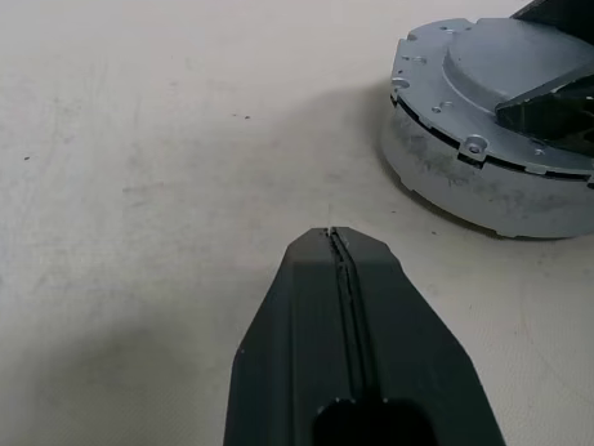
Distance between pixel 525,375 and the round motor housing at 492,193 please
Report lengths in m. Around 0.053 m
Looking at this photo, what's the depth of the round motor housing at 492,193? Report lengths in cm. Around 15.5 cm
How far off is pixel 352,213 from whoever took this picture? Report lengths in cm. Around 17.2 cm
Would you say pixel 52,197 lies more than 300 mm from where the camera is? No
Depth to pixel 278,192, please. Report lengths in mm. Around 177 mm
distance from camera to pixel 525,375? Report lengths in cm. Around 13.6 cm
